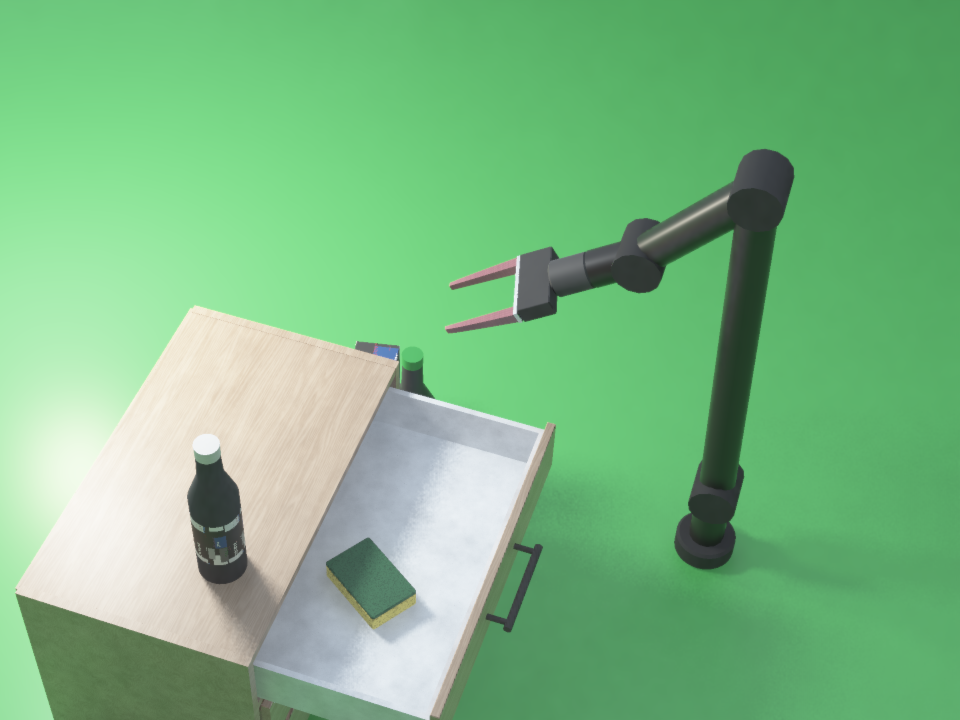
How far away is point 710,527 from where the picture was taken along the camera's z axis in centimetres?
240.1

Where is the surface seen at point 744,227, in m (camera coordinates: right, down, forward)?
(0.309, -0.155, 1.962)

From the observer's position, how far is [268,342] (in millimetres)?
2284

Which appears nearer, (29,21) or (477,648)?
(477,648)

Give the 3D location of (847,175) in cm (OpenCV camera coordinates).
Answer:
(66.5, -33.4, 304.0)

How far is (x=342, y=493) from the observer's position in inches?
88.33

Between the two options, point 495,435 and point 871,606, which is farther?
point 871,606

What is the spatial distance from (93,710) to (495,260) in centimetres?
107.3

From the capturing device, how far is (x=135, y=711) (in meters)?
2.127

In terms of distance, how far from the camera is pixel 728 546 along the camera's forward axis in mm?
2439

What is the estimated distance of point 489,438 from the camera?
2.277 m

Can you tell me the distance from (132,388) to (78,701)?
62.7cm

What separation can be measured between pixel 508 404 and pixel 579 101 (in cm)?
76.3

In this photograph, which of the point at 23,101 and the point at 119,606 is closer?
the point at 119,606

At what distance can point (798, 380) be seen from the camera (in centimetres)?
270.5

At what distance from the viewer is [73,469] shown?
2.535 metres

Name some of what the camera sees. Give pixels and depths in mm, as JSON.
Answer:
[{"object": "sponge", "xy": [371, 583], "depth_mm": 2114}]

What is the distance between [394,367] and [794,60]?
1367 millimetres
